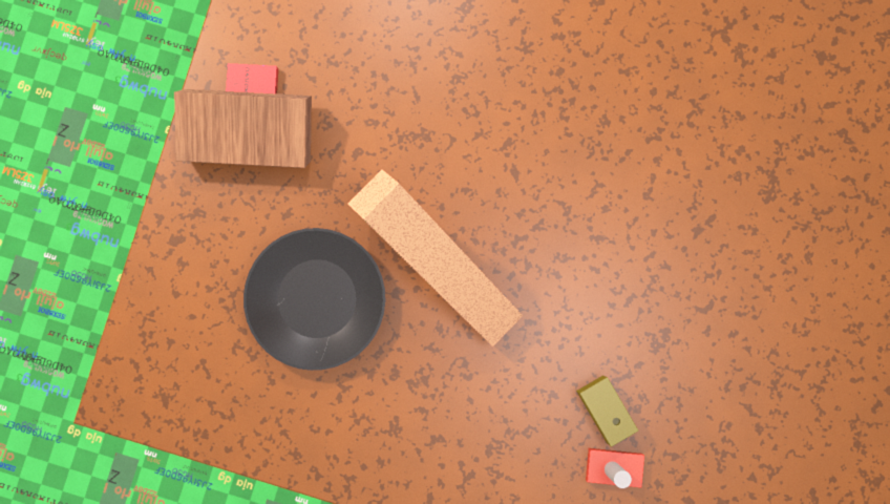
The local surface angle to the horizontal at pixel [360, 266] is 36 degrees.
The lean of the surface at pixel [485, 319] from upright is 51 degrees.
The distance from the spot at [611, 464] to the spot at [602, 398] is 2.9 inches.
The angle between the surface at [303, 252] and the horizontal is 30 degrees.
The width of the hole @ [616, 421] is 0.3 inches.
